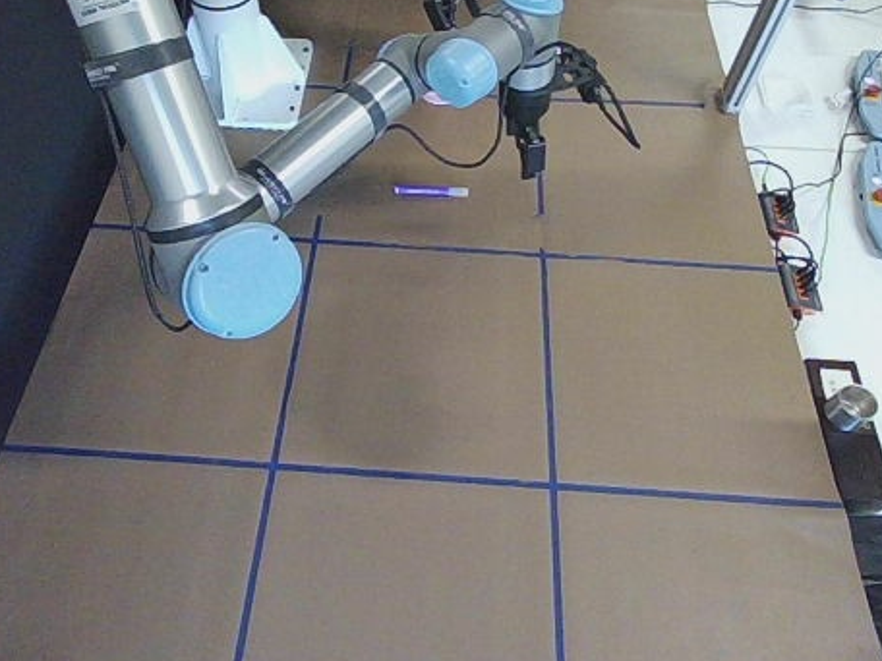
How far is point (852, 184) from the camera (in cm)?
146.4
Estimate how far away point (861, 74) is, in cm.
162.0
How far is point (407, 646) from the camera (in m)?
0.891
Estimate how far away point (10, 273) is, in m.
1.199
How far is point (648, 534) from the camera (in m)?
0.971
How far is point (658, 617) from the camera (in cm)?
91.0
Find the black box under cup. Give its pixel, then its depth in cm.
(859, 460), 106.6 cm
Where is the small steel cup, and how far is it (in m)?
(850, 406), 1.084 m
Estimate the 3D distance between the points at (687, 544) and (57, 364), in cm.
96.3
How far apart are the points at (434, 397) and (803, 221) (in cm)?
85.8
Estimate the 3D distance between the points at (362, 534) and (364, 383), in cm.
22.6
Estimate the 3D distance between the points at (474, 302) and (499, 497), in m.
0.321
